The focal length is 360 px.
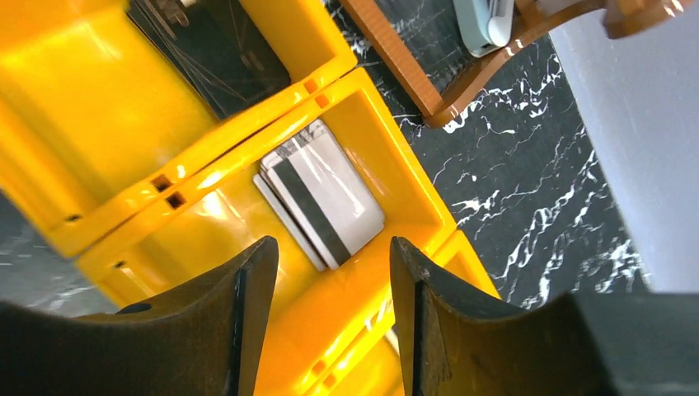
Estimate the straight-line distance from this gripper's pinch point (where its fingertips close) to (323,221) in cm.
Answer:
10.3

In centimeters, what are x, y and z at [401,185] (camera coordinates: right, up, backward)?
(3.3, 1.1, -23.2)

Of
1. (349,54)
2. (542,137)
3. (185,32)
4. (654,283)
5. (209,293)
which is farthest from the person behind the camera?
(654,283)

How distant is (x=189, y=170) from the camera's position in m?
0.160

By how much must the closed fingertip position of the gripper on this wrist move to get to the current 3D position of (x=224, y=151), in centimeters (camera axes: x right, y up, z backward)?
(-5.1, 4.1, -1.9)

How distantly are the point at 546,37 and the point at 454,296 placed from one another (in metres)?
0.431

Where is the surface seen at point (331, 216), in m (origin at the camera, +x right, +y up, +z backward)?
(-0.013, -0.011, -0.254)

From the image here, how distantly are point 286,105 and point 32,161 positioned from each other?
11.9cm

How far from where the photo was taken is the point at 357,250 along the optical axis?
0.264 metres

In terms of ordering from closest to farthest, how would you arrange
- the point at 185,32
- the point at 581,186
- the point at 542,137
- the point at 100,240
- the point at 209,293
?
the point at 209,293 < the point at 100,240 < the point at 185,32 < the point at 542,137 < the point at 581,186

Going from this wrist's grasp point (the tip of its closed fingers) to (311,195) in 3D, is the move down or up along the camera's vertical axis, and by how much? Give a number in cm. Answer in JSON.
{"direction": "up", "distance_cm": 2.2}

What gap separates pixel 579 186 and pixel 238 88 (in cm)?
40.0

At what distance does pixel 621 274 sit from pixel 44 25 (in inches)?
24.34

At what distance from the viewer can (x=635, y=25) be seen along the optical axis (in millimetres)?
192

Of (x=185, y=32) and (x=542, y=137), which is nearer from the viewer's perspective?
(x=185, y=32)

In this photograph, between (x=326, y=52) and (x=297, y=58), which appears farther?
(x=297, y=58)

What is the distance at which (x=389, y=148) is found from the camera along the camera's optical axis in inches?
8.47

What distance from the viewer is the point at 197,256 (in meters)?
0.231

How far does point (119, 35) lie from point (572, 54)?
0.459m

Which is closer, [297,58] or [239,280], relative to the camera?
[239,280]

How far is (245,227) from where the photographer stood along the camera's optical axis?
0.244 m

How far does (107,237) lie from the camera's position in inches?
6.29

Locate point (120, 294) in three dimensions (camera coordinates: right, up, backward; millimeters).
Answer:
(-118, -47, -182)

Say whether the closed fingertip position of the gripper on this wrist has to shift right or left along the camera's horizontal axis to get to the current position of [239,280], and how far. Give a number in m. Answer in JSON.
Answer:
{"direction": "left", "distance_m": 0.023}

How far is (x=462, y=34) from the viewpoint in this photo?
314mm

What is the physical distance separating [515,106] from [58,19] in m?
0.382

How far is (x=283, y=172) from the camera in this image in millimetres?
239
